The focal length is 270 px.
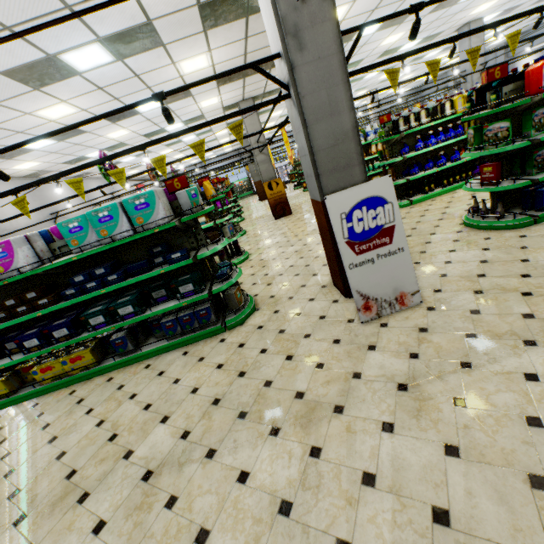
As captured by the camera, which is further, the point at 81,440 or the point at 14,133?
the point at 14,133

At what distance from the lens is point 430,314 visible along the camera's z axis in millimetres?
3316

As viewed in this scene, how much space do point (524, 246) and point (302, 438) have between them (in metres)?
4.23

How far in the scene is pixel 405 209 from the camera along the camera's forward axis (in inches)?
297

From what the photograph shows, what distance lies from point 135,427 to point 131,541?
3.98 feet

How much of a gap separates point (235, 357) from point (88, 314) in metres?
2.44

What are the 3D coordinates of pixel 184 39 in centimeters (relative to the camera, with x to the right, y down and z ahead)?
(-175, -468, 548)

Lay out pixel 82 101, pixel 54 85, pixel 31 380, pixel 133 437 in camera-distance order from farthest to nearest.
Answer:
pixel 82 101
pixel 54 85
pixel 31 380
pixel 133 437

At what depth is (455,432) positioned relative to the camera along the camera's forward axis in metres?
2.04

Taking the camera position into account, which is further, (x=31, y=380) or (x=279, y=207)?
(x=279, y=207)

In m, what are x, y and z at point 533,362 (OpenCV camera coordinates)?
(2.25, 0.78, 2.34)

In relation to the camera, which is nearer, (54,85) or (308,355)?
(308,355)

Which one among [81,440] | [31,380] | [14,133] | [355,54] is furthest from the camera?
[355,54]

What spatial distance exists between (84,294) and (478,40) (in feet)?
56.5

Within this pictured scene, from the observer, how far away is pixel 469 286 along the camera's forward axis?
11.7 ft

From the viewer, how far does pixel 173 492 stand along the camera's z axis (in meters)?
2.30

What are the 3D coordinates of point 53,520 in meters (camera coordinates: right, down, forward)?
(-1.93, 2.20, 2.41)

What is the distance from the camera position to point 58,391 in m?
4.46

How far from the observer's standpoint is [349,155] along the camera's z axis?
11.6 ft

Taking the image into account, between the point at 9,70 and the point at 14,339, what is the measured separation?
4.50m

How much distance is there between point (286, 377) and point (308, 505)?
1.28m

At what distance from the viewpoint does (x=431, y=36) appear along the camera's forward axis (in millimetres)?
11398

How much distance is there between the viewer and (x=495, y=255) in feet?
13.3
